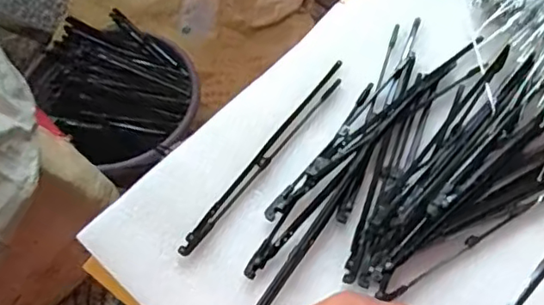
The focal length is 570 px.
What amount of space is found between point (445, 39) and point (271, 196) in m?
0.197

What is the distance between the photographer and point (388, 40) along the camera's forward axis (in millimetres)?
456

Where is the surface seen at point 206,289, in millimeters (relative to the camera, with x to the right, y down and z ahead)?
(-43, 91, 367)

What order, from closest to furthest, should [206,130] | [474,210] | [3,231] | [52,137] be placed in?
[474,210]
[206,130]
[3,231]
[52,137]

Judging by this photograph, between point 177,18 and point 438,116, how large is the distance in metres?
0.801

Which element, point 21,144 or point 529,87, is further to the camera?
point 21,144

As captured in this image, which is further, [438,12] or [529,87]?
[438,12]

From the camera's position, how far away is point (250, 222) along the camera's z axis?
0.382 meters

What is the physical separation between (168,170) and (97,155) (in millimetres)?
550

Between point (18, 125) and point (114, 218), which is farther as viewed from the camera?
point (18, 125)

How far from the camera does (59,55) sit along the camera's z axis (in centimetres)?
97.4

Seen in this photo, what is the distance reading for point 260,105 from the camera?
42.0 cm

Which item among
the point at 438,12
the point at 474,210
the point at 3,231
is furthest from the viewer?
the point at 3,231

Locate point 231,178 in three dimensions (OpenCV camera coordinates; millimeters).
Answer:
(-28, 19, 395)

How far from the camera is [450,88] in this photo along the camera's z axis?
17.06 inches

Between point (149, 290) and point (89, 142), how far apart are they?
58.2 cm

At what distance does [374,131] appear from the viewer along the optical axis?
0.406 meters

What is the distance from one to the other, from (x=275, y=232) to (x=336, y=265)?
4.7 cm

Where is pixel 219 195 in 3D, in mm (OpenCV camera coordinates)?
(-36, 30, 391)

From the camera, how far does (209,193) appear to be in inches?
15.36

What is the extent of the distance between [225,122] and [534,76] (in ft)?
0.734

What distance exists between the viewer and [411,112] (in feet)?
1.392

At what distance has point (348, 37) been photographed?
0.455 meters
